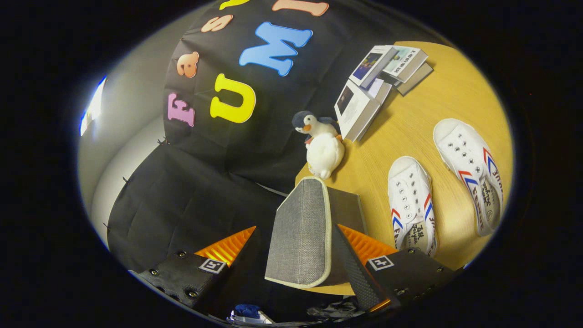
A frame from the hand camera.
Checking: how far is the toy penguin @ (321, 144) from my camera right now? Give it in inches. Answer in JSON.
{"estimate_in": 20}
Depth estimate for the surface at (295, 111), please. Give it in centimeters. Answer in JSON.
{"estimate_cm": 79}
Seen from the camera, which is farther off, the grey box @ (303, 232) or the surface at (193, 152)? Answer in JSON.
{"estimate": "surface at (193, 152)"}
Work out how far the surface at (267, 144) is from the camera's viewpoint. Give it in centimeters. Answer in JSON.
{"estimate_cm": 96}
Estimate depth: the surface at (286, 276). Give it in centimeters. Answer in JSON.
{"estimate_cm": 19}
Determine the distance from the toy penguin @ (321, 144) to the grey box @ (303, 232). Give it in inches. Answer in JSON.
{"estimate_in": 15}
